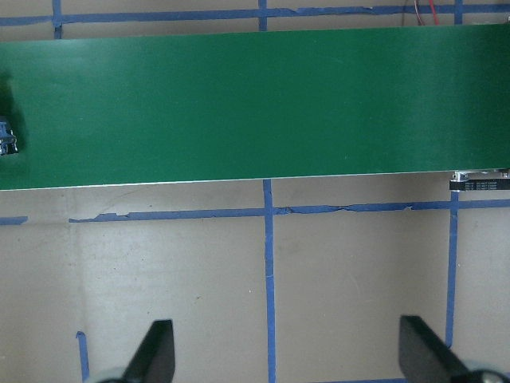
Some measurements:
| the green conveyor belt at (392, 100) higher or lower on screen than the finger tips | higher |
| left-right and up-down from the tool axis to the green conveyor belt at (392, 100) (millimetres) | 130 to the right, 127 up |
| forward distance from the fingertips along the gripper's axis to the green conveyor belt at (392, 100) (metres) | 0.244 |
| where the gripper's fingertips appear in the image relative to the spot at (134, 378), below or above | above |
